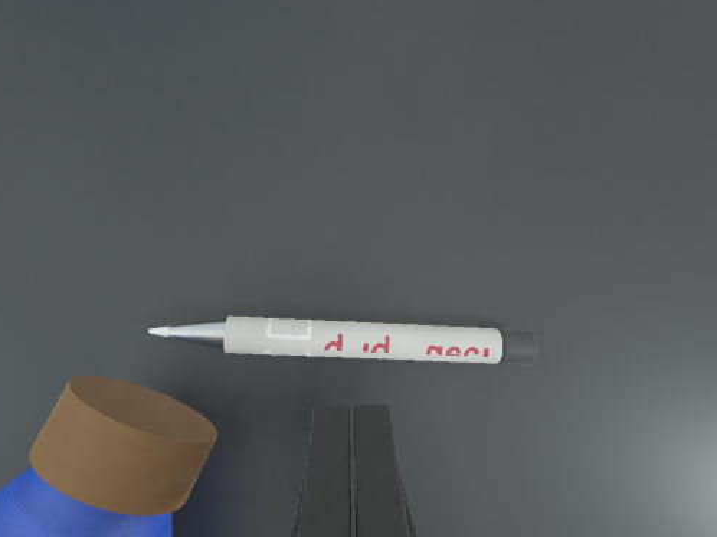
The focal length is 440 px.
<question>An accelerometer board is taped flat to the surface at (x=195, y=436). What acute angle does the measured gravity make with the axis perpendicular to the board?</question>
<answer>roughly 89 deg</answer>
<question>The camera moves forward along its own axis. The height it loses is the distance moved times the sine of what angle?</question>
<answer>roughly 79 deg</answer>
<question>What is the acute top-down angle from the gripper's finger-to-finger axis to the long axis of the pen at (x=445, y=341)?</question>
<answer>roughly 3 deg</answer>
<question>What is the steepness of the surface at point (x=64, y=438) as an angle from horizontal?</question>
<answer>roughly 27 deg</answer>
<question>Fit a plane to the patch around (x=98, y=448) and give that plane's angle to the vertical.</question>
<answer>roughly 88 deg</answer>
